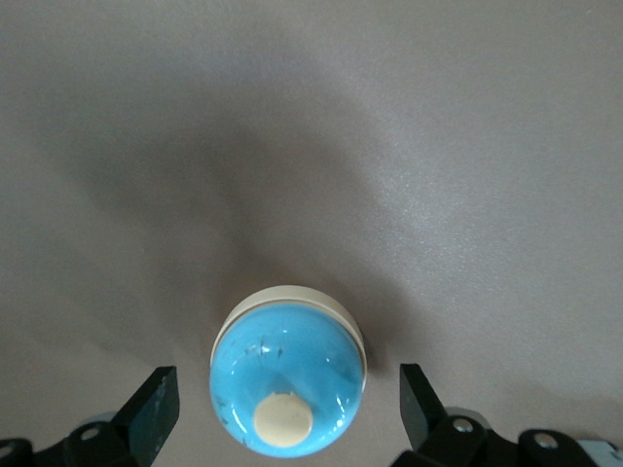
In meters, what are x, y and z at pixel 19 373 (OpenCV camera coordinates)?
(-0.129, 0.061, 0.164)

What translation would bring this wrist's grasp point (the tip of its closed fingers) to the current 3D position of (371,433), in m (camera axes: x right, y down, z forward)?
(0.037, 0.030, 0.005)

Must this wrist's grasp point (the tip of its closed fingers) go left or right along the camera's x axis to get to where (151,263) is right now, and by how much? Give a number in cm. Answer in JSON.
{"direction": "left", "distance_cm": 5.6}

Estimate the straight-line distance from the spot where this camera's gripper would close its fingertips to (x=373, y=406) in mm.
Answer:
41

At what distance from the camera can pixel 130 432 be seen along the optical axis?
11.2cm

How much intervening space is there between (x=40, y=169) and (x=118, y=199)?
1.28 inches

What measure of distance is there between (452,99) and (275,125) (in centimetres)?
6.8

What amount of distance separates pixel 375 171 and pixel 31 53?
5.41 inches

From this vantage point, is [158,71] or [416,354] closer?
[158,71]

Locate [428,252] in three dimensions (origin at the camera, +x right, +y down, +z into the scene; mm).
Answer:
(47, 7, 153)

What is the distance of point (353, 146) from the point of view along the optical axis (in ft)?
0.48

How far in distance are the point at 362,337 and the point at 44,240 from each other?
0.453 feet

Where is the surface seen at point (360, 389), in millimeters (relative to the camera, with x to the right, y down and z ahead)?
(17, 57, 139)

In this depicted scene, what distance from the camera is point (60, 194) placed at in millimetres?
150

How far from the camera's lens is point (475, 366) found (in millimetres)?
162

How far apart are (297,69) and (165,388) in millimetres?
128

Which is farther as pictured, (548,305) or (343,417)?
(548,305)

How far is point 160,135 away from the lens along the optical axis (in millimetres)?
145

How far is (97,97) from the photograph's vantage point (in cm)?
14.3

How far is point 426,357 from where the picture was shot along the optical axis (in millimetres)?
162

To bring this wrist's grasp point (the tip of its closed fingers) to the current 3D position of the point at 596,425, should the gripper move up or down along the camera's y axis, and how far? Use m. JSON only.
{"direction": "down", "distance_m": 0.025}

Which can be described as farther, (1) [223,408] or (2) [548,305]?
(2) [548,305]

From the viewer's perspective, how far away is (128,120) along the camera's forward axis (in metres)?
0.14

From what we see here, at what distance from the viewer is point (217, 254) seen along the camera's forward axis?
0.506 feet

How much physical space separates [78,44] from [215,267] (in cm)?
9.9
